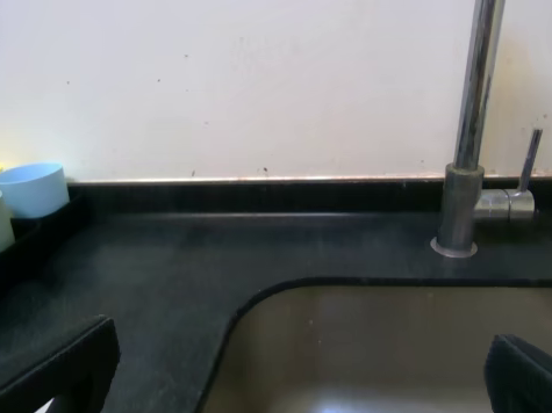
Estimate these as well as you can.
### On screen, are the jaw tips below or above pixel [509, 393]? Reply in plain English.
In the photo, the jaw tips are above pixel [509, 393].

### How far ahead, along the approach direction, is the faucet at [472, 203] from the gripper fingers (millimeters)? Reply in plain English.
In the pointing direction, the distance still to close between the jaws and the faucet at [472, 203] is 290 millimeters.

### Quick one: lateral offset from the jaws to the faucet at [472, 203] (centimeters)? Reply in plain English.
Seen from the wrist camera, the faucet at [472, 203] is offset from the fingertips by 17.4 centimeters to the right.

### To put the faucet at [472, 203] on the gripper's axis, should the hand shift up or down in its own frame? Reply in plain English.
For pointing at the faucet at [472, 203], the required vertical shift in the gripper's own frame is down.

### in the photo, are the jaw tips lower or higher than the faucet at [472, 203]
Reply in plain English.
In the photo, the jaw tips appear lower than the faucet at [472, 203].

